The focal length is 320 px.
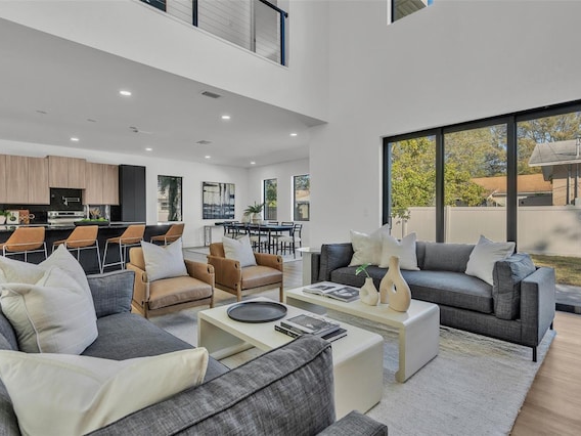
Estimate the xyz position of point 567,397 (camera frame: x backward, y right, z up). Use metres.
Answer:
(-1.92, 1.65, -1.07)

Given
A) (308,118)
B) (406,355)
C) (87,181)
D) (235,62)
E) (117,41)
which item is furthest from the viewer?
(87,181)

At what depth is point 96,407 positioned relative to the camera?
638 millimetres

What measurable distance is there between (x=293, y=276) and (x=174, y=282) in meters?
2.57

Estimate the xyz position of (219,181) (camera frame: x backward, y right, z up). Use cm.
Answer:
(-1054, -235, 120)

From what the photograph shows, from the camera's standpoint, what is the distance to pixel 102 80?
3.81 meters

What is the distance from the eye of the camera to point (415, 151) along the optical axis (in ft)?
15.5

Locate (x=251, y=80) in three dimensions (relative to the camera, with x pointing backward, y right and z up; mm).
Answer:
(-4384, -541, 1888)

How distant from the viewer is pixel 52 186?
7.16m

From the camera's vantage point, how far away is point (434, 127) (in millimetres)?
4427

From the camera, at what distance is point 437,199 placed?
4.44m

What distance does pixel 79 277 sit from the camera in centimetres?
182

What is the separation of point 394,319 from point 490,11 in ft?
13.1

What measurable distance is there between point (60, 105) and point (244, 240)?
3.52 m

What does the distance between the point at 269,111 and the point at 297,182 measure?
4.87 metres

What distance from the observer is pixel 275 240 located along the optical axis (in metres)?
8.17

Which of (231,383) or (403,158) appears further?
(403,158)

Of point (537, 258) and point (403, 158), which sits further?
point (403, 158)

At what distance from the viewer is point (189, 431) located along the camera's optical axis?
0.55 metres

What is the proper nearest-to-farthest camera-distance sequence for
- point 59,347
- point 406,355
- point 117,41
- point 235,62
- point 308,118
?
point 59,347, point 406,355, point 117,41, point 235,62, point 308,118

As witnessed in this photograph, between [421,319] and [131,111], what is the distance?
497 cm

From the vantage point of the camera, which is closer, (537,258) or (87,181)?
(537,258)

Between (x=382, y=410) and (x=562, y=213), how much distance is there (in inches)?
129
